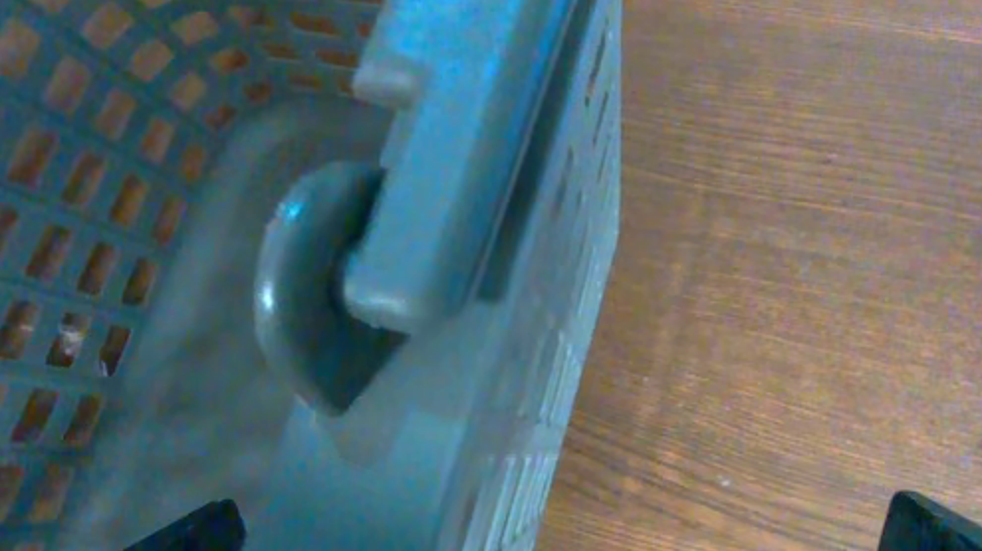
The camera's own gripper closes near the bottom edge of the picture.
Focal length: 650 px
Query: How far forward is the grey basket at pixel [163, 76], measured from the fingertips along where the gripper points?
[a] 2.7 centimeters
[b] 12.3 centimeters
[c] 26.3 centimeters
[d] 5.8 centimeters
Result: [c] 26.3 centimeters
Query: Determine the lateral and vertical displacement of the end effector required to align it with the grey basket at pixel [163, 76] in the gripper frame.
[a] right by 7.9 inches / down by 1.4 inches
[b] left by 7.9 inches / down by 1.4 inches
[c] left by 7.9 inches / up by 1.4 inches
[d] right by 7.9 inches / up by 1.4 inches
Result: [c] left by 7.9 inches / up by 1.4 inches
